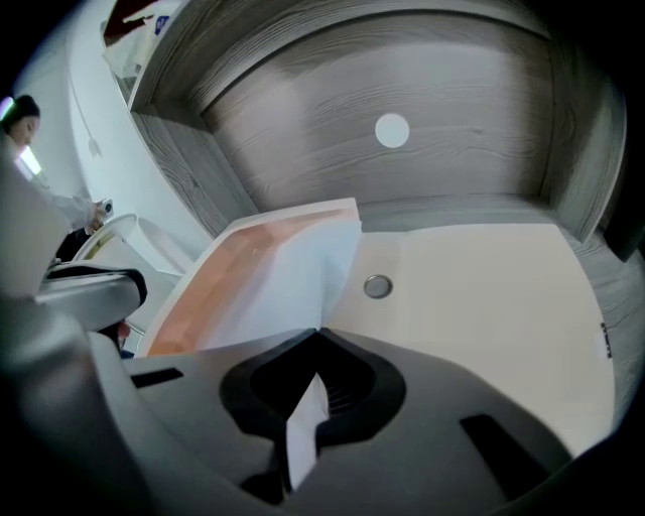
I want to know how far the surface at <264, 128> is from the camera. Report lengths in millimetres. Answer: around 203 mm
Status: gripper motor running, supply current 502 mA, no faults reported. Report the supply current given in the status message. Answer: 502 mA
Please determine how far apart the surface at <389, 151> and the round metal snap at pixel <377, 286> are. Report lengths in millimetres. Answer: around 198 mm
Is distance camera to the surface at <391, 296> smaller than 240 mm? Answer: yes
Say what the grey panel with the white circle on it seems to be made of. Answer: Wood or wood-look laminate
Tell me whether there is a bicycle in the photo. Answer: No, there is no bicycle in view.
Which sits closer to the camera, the surface at <444, 198> or the round metal snap at pixel <377, 286>, in this frame? Answer: the round metal snap at pixel <377, 286>
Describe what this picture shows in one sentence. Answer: A wide-angle view from a grey and black gripper shows a cream-coloured surface with a round metal piece on it, a pale orange and white section beside it, a grey wood-grain panel behind, and a person at the left edge.
